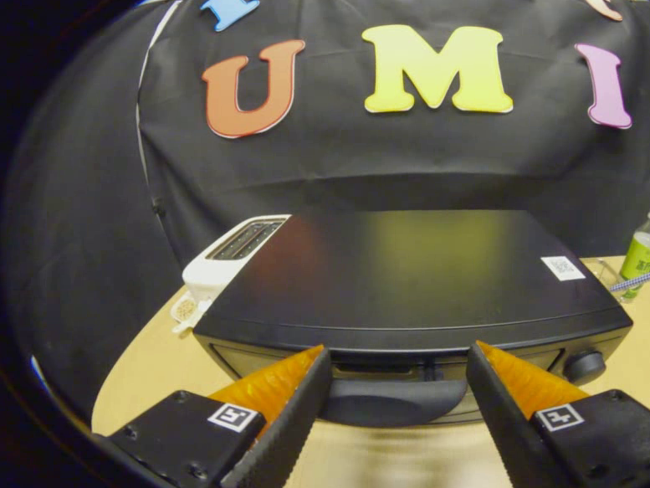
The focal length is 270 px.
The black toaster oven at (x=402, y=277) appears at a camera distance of 7.7 in.
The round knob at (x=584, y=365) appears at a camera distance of 3.7 in.
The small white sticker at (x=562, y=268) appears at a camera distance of 6.1 in.
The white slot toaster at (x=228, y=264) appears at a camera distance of 14.0 in.
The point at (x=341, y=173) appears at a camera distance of 25.2 in.
